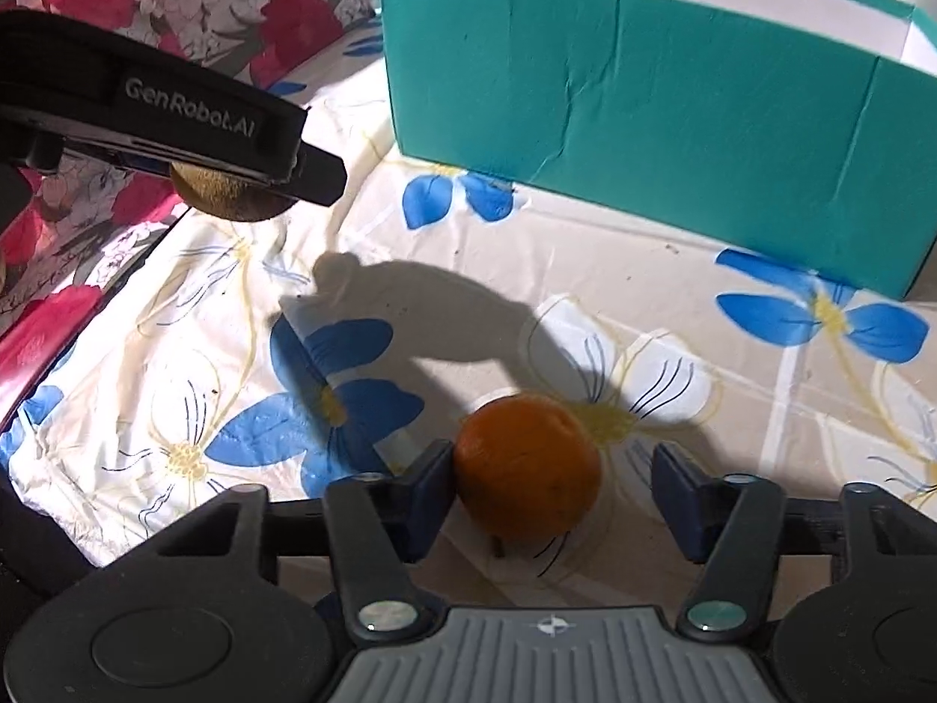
<question>Which has the shorter real-world length, the teal box seen at (657, 115) or the orange seen at (526, 467)? Format: JSON</question>
<answer>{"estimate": "orange"}</answer>
<question>Does sliding the teal box seen at (657, 115) across to the orange seen at (526, 467) bring it closer to the camera or take it farther from the camera? Format: JSON</question>
<answer>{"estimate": "closer"}</answer>
<question>The teal box seen at (657, 115) remains still. In the picture, must the orange seen at (526, 467) travel down or up to get to it? Format: JSON</question>
<answer>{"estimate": "up"}</answer>
